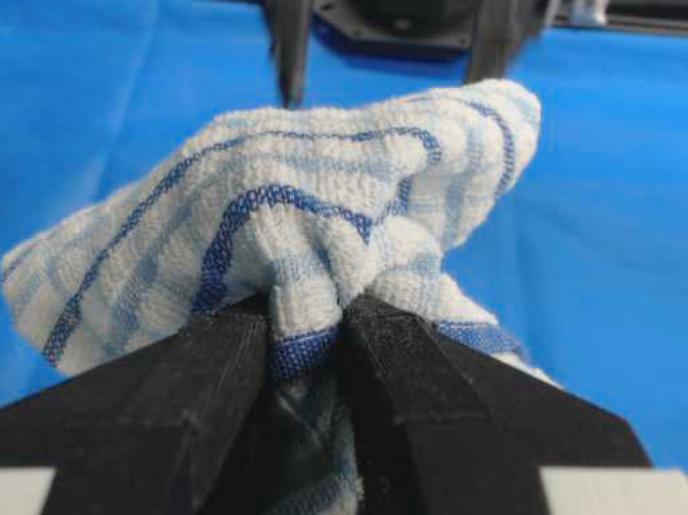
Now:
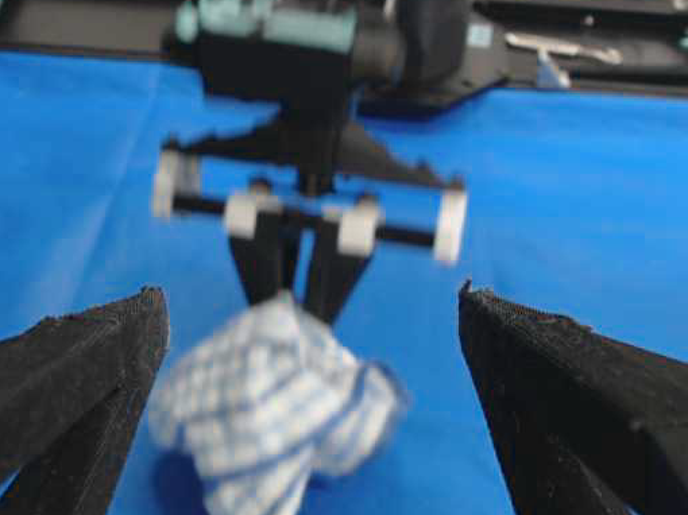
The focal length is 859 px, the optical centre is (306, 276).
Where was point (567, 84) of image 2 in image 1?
[603, 21]
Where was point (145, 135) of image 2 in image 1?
[143, 78]
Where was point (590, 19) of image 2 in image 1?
out of view
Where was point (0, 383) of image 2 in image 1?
on the gripper
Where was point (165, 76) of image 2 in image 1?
[166, 8]
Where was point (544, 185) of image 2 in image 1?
[576, 139]
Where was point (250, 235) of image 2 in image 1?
moved
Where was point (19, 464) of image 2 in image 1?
on the gripper
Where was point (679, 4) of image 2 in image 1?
out of view
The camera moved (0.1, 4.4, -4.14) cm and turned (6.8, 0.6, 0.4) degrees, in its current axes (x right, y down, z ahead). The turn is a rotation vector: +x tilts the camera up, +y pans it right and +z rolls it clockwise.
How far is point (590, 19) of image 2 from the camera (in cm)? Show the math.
Same point in image 1: out of view, so can't triangulate
Depth ≈ 88.5 cm
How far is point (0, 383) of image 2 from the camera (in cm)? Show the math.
Same point in image 1: it moves with the camera, so can't triangulate
Depth ≈ 10.7 cm
